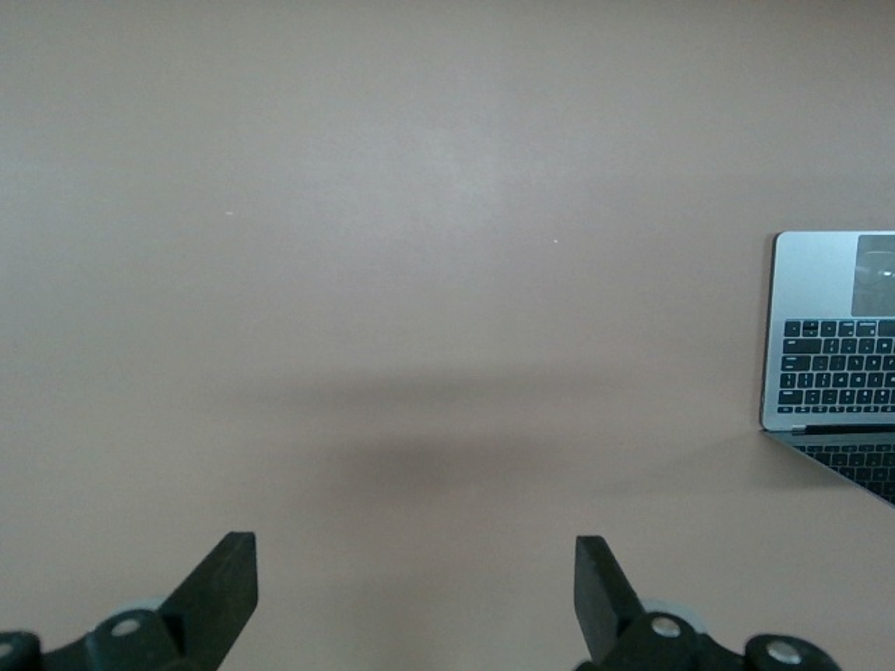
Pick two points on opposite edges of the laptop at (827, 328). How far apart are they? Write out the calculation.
Real span ~ 23.7 cm
Edges: (827, 232), (827, 467)
Span in pixels = 467 - 232 = 235 px
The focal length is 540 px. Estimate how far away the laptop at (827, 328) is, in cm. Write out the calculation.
Distance = focal length * real span / span in pixels = 540 * 23.7 / 235 = 54.5 cm
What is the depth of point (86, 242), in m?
0.539
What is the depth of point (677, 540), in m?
0.599
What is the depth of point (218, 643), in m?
0.124
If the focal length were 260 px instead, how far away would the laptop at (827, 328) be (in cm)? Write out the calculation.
Distance = focal length * real span / span in pixels = 260 * 23.7 / 235 = 26.2 cm
